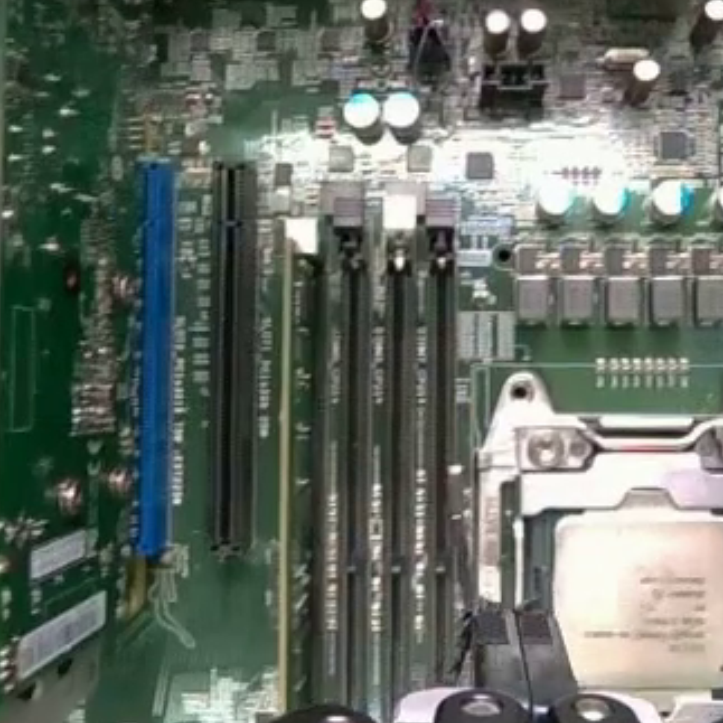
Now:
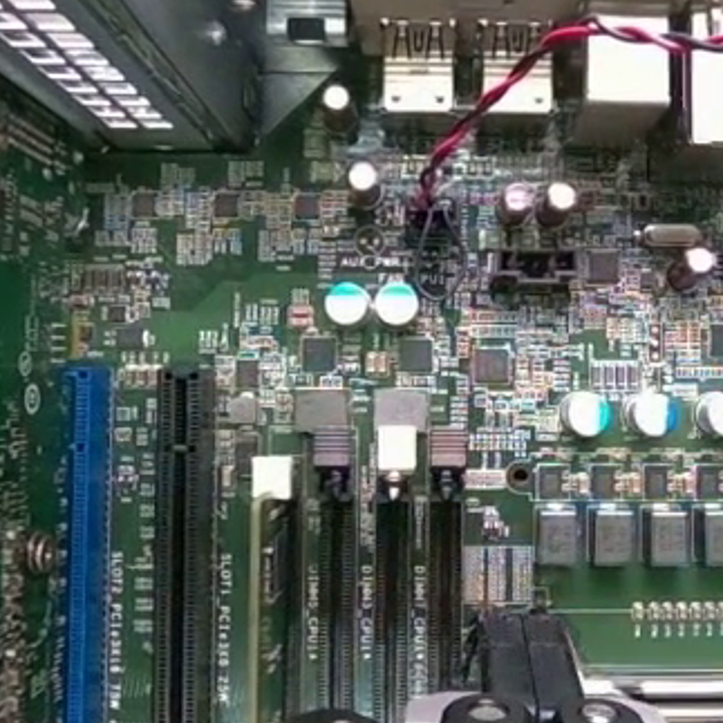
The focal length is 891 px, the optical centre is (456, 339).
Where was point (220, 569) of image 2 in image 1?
[261, 331]
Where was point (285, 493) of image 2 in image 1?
[312, 250]
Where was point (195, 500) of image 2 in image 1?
[242, 268]
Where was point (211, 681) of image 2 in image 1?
[253, 420]
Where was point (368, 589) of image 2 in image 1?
[379, 347]
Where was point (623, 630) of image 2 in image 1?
[588, 380]
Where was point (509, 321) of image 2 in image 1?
[494, 130]
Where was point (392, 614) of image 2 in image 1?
[399, 367]
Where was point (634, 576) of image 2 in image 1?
[598, 336]
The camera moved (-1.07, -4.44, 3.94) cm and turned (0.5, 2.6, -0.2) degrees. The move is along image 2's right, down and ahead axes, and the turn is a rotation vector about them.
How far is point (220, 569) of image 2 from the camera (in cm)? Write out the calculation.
Same point in image 1: (261, 331)
Lens distortion: small
Without the rotation = (261, 331) rotated by (-0.5, -2.6, 0.2) degrees = (218, 338)
Shift in y = 338 - 569 = -231 px
Pixels from centre = 338 - 339 = -1 px
Depth = (focal length * move down - pixels from centre * move ahead) / shift = (891 * (-4.44) - (-1) * 3.94) / (-231) = (-3956.04 - (-3.94)) / (-231) = -3952.1 / (-231) = 17.1 cm
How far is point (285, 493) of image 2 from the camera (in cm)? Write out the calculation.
Same point in image 1: (312, 250)
Lens distortion: small
Without the rotation = (312, 250) rotated by (-0.5, -2.6, 0.2) degrees = (271, 257)
Shift in y = 257 - 493 = -236 px
Pixels from centre = 257 - 339 = -82 px
Depth = (focal length * move down - pixels from centre * move ahead) / shift = (891 * (-4.44) - (-82) * 3.94) / (-236) = (-3956.04 - (-323.08)) / (-236) = -3632.96 / (-236) = 15.4 cm
